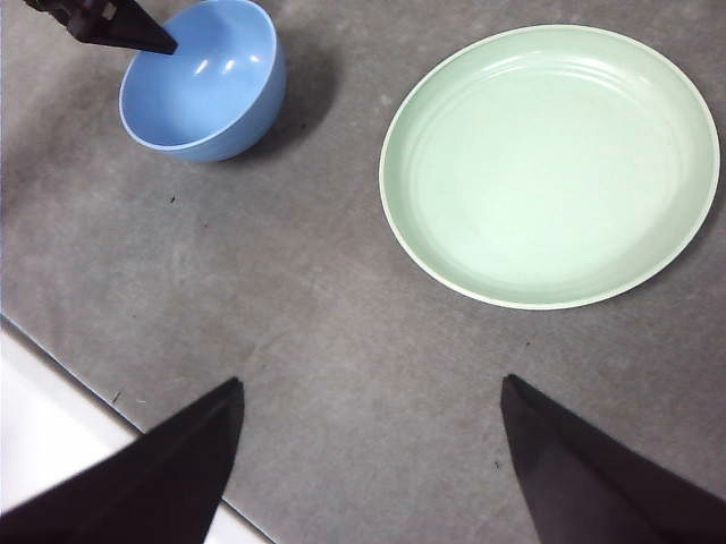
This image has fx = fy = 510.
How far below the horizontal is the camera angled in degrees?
Roughly 65°.

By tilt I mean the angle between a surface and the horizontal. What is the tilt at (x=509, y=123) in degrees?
Roughly 3°.

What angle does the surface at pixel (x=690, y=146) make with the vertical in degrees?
Roughly 38°.

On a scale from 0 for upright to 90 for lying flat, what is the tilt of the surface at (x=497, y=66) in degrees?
Roughly 50°.

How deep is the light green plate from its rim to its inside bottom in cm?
Roughly 2 cm.

